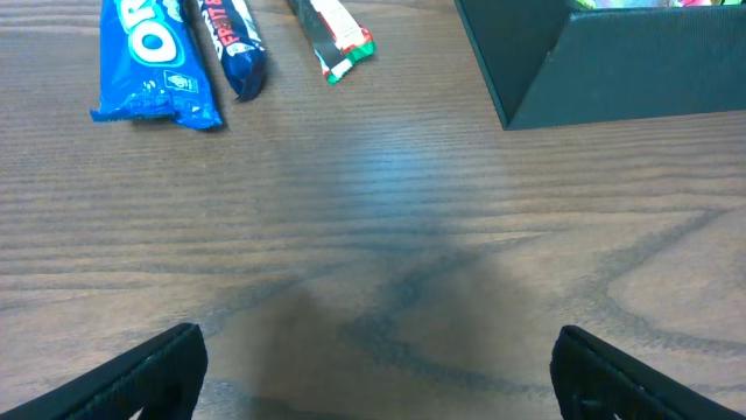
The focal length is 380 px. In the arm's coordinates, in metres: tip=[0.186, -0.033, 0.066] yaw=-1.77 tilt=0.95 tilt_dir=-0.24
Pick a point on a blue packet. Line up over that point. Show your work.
Blue packet: at (226, 16)
Where the gripper would land: (361, 373)
Offset right in the picture ≈ -0.085 m
Offset up in the picture ≈ 0.189 m
Picture right, in the arm's axes = (cos(yaw), sin(yaw)) = (cos(-1.77), sin(-1.77)) = (-0.198, -0.980)
Picture up, in the arm's axes = (-sin(yaw), cos(yaw)) = (0.980, -0.198)
Move = offset right × picture right + offset up × picture up = -0.085 × (-0.198, -0.980) + 0.189 × (0.980, -0.198) = (0.202, 0.046) m
New position = tip + move = (0.186, -0.033) + (0.202, 0.046) = (0.388, 0.013) m
Length of the move = √(0.202² + 0.046²) = 0.207 m
Lined up before the move (within 0.02 m)? 0.207 ≥ 0.02, so no
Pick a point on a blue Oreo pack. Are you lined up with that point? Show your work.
Blue Oreo pack: at (154, 77)
Where the gripper would land: (361, 373)
Offset right in the picture ≈ -0.112 m
Offset up in the picture ≈ 0.137 m
Picture right, in the arm's axes = (cos(yaw), sin(yaw)) = (cos(-1.77), sin(-1.77)) = (-0.198, -0.980)
Picture up, in the arm's axes = (-sin(yaw), cos(yaw)) = (0.980, -0.198)
Move = offset right × picture right + offset up × picture up = -0.112 × (-0.198, -0.980) + 0.137 × (0.980, -0.198) = (0.156, 0.083) m
New position = tip + move = (0.186, -0.033) + (0.156, 0.083) = (0.342, 0.050) m
Length of the move = √(0.156² + 0.083²) = 0.177 m
Lined up (within 0.02 m)? 0.177 ≥ 0.02, so no
